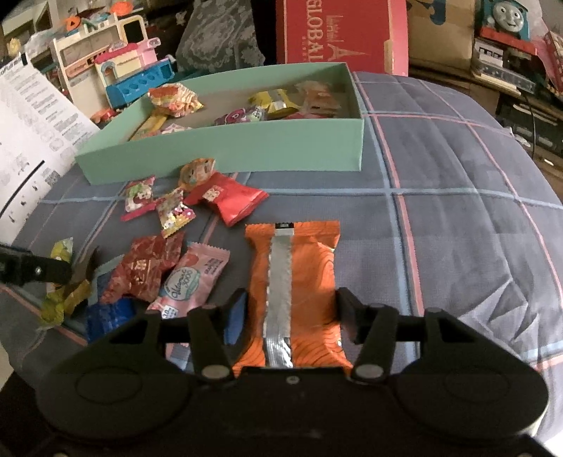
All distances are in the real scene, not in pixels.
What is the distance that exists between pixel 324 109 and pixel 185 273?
25.9cm

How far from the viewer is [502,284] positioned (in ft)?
0.490

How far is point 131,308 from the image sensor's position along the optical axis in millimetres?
161

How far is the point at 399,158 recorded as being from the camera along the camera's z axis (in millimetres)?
260

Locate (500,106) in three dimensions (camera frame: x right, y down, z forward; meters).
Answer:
(0.678, -0.408, 0.571)

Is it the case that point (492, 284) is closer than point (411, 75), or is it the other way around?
point (492, 284)

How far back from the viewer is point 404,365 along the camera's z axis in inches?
4.94

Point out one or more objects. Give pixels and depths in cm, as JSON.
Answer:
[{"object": "orange packet", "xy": [293, 267], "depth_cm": 14.3}, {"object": "green box", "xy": [225, 147], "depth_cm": 24.9}]

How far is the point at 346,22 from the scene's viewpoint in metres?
0.480

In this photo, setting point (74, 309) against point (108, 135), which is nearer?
point (74, 309)

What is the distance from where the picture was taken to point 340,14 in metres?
0.472

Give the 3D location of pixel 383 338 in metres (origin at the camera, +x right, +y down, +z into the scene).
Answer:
(0.027, 0.031, 0.068)

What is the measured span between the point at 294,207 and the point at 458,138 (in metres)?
0.249

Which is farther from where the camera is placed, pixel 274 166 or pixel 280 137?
pixel 274 166

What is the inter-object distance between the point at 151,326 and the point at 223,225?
15.6cm

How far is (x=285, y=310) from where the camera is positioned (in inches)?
4.91

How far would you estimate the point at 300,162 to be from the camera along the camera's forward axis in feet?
0.835

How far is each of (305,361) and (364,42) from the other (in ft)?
2.210
